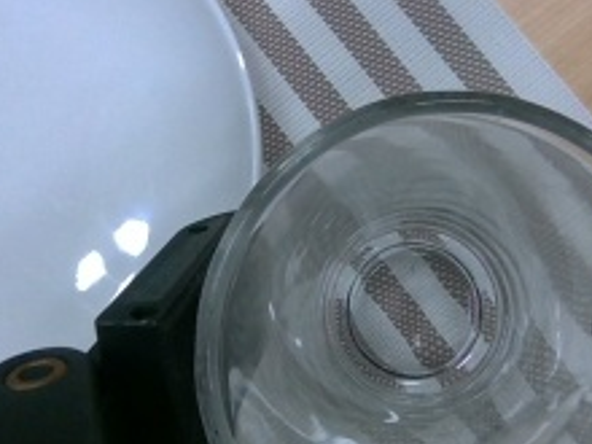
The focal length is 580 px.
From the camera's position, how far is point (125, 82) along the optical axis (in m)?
0.209

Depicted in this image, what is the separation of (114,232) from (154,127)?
38 millimetres

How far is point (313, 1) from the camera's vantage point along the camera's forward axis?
202mm

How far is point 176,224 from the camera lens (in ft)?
0.656

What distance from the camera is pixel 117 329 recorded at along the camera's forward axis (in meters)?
0.075

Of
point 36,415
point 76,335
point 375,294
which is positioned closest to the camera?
point 36,415

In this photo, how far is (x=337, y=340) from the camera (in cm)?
17.4

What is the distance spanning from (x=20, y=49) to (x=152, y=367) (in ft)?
0.597

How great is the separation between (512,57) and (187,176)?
114mm

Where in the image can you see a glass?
(456,326)

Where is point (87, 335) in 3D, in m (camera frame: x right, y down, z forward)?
(-0.068, 0.038, 0.204)

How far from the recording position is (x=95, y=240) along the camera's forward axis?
208 mm

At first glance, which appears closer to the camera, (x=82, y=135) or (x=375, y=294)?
(x=375, y=294)

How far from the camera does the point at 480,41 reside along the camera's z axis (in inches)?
7.41

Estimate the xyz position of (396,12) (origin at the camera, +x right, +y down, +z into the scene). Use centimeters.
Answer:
(3.5, -7.1, 19.5)

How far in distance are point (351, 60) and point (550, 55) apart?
0.066 meters

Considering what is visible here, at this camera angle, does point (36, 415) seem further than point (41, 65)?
No

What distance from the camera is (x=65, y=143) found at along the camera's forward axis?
213mm
